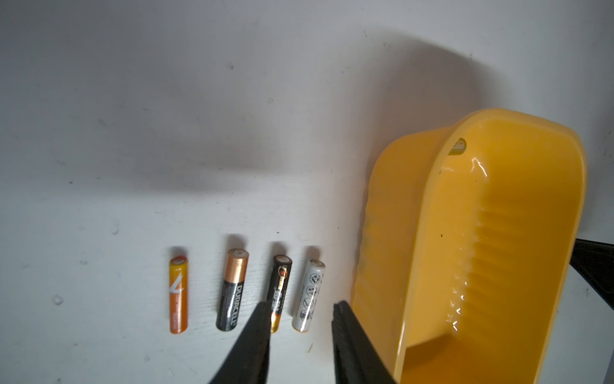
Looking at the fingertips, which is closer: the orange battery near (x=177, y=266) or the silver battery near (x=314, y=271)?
the silver battery
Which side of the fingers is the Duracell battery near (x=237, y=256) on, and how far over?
left: 4.2 centimetres
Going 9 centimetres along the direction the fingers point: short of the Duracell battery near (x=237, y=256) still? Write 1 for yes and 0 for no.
0
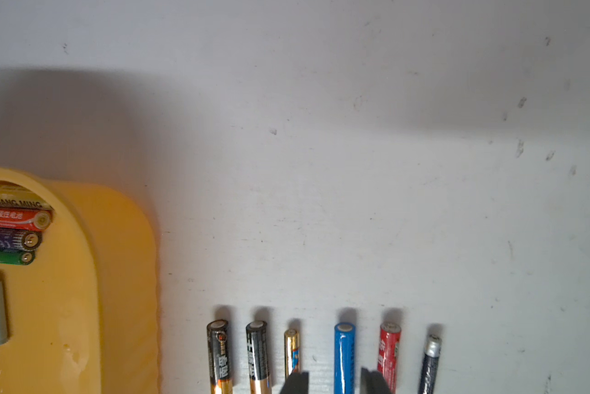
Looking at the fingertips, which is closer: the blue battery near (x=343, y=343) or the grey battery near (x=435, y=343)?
the blue battery
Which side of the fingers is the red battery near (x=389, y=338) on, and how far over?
right: 3.6 centimetres
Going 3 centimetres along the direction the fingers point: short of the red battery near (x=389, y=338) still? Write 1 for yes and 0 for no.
1
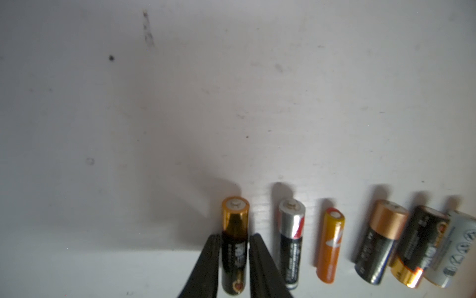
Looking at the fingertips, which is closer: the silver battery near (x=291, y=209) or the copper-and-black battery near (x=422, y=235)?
the silver battery
